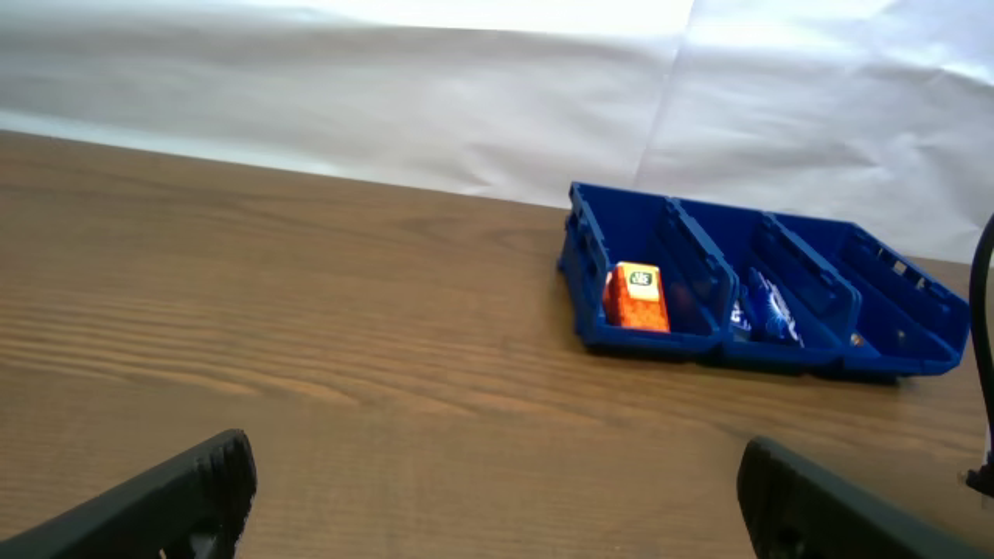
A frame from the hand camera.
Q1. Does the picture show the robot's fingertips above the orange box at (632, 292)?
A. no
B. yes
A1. A. no

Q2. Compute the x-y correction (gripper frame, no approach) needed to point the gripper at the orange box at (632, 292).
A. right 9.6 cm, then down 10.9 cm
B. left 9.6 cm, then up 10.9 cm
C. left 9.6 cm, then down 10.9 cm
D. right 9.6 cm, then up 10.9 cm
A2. A. right 9.6 cm, then down 10.9 cm

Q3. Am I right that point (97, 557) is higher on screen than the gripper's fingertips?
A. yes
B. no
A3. B. no

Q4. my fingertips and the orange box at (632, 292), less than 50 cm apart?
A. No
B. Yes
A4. B. Yes

